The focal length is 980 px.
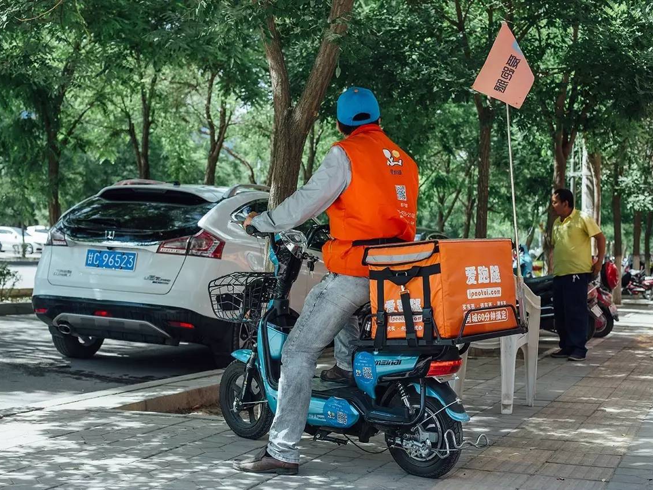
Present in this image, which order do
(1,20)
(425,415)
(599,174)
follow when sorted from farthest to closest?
(599,174)
(1,20)
(425,415)

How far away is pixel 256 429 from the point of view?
230 inches

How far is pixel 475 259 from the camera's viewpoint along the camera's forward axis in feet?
16.6

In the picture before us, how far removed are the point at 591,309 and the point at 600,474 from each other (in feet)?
26.2

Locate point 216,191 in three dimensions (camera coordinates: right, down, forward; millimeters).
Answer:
(-1016, -495, 9050)

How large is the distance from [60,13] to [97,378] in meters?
3.40

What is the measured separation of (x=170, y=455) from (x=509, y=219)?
34.8 metres

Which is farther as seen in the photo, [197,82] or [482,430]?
[197,82]

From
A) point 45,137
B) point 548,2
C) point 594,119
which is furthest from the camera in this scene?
point 45,137

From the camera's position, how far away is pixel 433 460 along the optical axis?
16.5 ft

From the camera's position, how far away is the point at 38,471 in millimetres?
4980

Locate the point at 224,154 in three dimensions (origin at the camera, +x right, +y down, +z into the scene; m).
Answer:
(-4.82, -4.27, 46.30)

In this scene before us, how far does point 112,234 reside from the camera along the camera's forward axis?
8574mm

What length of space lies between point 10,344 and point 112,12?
13.7 ft

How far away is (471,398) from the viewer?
7957 millimetres

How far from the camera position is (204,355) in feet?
34.6

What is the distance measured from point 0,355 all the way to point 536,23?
27.9 feet

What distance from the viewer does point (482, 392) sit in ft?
27.2

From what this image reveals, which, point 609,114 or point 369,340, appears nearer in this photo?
point 369,340

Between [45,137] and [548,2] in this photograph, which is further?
[45,137]

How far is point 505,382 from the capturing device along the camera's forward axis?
714cm

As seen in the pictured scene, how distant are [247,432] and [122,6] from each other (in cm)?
783

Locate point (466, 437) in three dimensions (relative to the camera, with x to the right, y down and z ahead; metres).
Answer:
(0.90, 1.24, 6.29)
